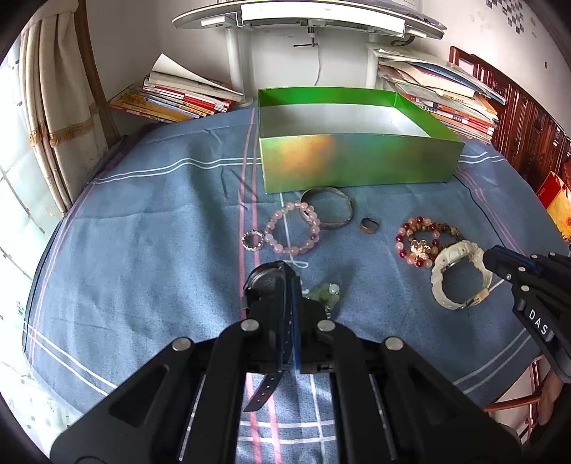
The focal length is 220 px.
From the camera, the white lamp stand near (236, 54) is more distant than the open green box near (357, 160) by 0.16 m.
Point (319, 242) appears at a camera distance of 0.21 m.
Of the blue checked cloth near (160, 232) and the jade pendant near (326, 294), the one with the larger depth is the blue checked cloth.
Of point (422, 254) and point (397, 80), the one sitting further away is point (397, 80).
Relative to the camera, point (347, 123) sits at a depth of 0.38 m.
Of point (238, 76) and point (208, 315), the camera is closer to point (208, 315).
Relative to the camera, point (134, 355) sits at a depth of 0.13 m.
